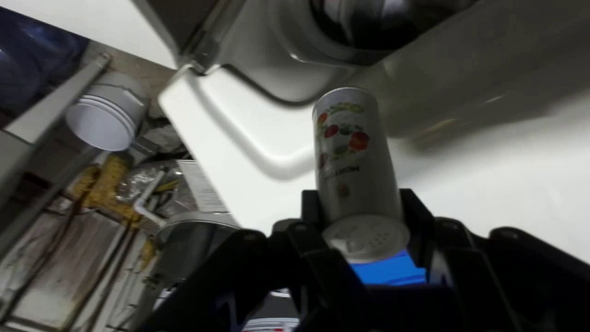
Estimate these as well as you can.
the white container width (real): 36 mm
the white container length estimate: 91 mm
